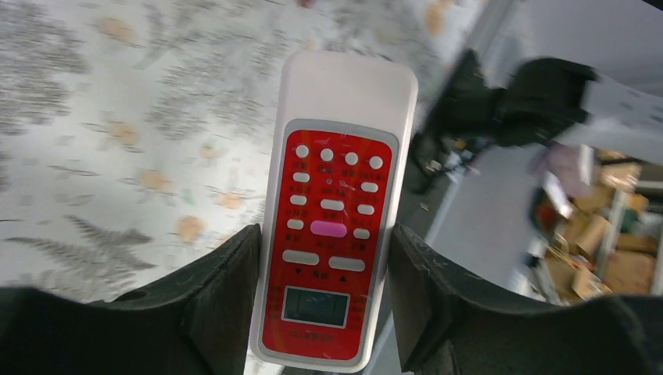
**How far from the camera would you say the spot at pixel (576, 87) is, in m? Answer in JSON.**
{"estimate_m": 0.332}

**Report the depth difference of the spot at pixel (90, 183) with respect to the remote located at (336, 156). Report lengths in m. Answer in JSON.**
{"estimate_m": 0.072}

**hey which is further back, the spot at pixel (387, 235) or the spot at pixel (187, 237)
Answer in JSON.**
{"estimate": "spot at pixel (187, 237)"}

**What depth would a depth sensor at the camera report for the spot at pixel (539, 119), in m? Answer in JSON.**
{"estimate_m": 0.341}

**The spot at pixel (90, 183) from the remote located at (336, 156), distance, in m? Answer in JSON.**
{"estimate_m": 0.165}

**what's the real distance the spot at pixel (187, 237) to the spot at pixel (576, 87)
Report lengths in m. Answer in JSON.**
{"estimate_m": 0.386}

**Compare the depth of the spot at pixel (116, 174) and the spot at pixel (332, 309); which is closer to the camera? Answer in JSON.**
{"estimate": "spot at pixel (332, 309)"}

